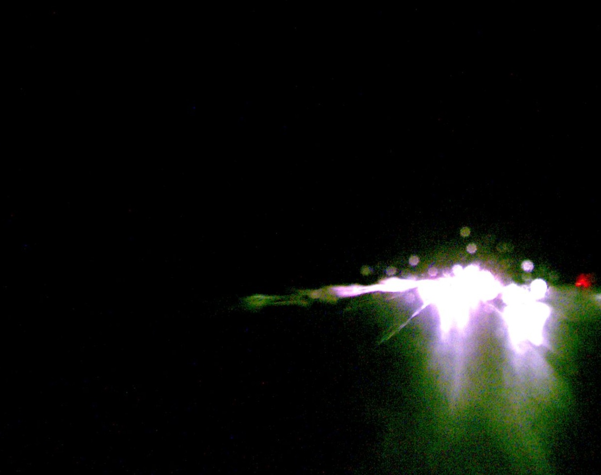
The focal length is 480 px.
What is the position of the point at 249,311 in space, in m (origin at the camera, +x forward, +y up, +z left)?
(22.53, -3.25, 2.22)

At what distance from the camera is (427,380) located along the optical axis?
295 inches

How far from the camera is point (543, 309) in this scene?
20.0 metres

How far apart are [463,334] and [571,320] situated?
517 cm

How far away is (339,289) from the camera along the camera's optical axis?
3788cm

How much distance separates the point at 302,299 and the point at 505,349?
20.2 m

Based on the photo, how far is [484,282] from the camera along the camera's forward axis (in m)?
70.3

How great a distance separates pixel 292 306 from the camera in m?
28.4

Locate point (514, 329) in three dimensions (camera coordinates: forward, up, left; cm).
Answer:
(1323, -271, -621)

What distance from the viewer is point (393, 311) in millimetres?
23942

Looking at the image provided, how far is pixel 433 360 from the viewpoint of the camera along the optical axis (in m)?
9.21

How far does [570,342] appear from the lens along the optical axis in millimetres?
10186

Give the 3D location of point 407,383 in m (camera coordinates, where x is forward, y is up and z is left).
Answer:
(7.32, -2.29, -1.60)

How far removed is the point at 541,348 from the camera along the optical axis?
9.52m
